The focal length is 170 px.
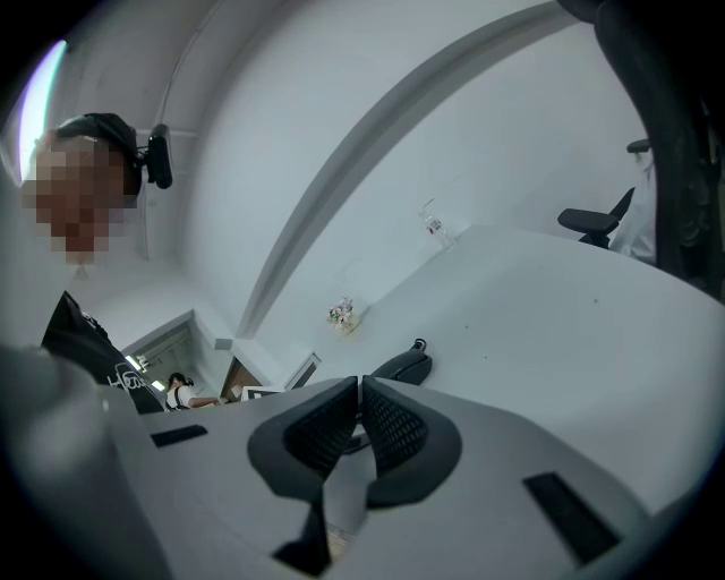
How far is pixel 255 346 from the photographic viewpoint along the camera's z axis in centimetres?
176.0

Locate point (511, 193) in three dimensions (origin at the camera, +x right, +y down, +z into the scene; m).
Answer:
(0.724, -0.472, 0.610)

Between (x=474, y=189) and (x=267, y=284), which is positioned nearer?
(x=474, y=189)

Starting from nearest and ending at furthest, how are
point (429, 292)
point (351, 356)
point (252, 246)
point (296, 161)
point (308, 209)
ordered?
point (429, 292)
point (351, 356)
point (296, 161)
point (308, 209)
point (252, 246)

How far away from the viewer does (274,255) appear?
1.094 metres

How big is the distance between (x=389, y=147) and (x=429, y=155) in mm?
210

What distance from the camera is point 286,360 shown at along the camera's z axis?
5.658ft

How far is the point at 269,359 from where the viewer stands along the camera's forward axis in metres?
1.767

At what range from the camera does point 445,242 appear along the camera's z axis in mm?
709

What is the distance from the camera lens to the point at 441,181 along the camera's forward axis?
714 millimetres

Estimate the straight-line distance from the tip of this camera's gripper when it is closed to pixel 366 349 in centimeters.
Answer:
46.1

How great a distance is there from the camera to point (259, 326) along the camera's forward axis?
164.0 cm

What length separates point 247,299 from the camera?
131.6 cm

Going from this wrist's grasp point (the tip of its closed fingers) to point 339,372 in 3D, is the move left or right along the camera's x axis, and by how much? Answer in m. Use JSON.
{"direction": "left", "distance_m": 0.074}

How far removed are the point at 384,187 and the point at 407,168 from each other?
151mm

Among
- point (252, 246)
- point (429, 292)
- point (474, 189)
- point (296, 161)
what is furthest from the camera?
point (252, 246)

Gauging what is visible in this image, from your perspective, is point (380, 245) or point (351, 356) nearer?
point (351, 356)

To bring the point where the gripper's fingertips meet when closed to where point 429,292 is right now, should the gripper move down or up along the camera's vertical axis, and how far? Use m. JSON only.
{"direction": "up", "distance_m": 0.044}

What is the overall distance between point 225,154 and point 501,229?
1.695m

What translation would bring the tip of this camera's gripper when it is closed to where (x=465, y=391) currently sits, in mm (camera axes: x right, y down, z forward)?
(132, 71, 67)

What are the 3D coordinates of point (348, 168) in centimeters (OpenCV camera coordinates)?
(-7.8, -66.7, 82.1)

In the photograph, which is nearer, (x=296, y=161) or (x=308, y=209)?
(x=296, y=161)

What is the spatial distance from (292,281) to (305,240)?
34.7 cm

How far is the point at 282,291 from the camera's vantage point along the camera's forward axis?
1332 millimetres

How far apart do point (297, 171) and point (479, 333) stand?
102.7cm

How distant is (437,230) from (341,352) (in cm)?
68.7

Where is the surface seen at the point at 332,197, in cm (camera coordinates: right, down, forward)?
(-17.5, -53.7, 91.7)
